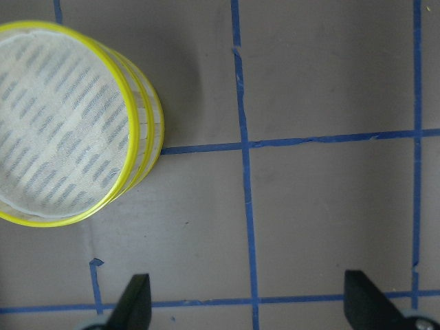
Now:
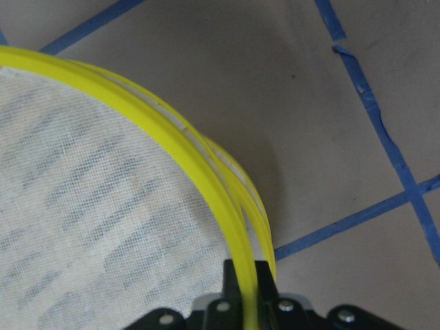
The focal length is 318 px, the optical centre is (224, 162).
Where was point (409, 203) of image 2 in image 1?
[241, 149]
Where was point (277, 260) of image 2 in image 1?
[159, 154]
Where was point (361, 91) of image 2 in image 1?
[238, 79]
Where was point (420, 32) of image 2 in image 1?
[278, 60]
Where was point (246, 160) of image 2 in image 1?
[164, 90]
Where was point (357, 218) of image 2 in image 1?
[211, 147]
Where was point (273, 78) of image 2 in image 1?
[195, 51]
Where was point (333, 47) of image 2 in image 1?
[232, 49]
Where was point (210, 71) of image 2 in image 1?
[163, 32]
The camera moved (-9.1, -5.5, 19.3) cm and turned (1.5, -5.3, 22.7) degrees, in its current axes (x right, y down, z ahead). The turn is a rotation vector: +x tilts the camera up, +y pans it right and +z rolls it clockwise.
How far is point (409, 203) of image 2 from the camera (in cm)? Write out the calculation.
Same point in image 1: (241, 149)
Lens distortion: small
Corrected for the turn = (241, 149) rotated by (-1.5, 5.3, -22.7) degrees = (265, 146)
Parallax in x = 265 - 409 = -144 px
Pixels from centre = 265 - 224 = 41 px
Depth = (focal length * move right - pixels from centre * move ahead) / parallax = (318 * (-9.1) - 41 * 19.3) / (-144) = (-2893.8 - 791.3) / (-144) = -3685.1 / (-144) = 25.6 cm
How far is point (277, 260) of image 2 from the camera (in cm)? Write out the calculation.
Same point in image 1: (159, 154)
Lens distortion: small
Corrected for the turn = (159, 154) rotated by (-1.5, 5.3, -22.7) degrees = (192, 182)
Parallax in x = 192 - 277 = -85 px
Pixels from centre = 192 - 224 = -32 px
Depth = (focal length * move right - pixels from centre * move ahead) / parallax = (318 * (-9.1) - (-32) * 19.3) / (-85) = (-2893.8 - (-617.6)) / (-85) = -2276.2 / (-85) = 26.8 cm
